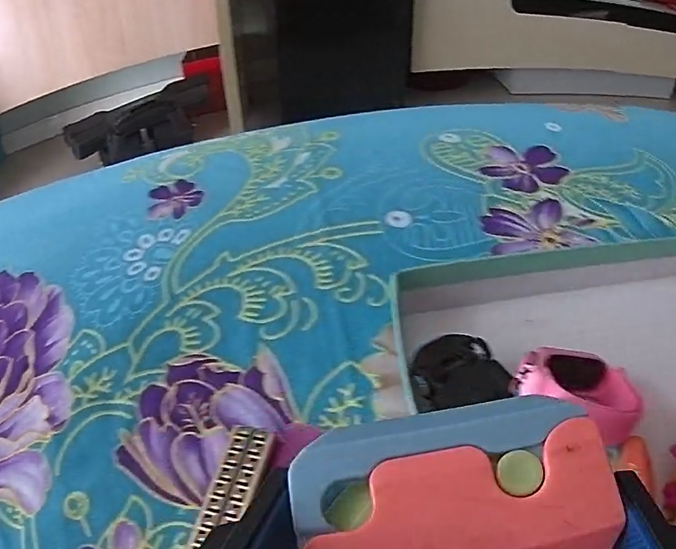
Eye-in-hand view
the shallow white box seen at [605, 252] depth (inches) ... 10
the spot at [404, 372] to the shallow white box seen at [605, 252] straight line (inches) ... 5
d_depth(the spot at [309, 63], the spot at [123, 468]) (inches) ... 39
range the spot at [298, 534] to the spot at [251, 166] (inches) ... 12
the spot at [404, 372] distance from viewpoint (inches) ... 8
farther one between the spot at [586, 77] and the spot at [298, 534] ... spot at [586, 77]
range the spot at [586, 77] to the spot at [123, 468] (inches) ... 63
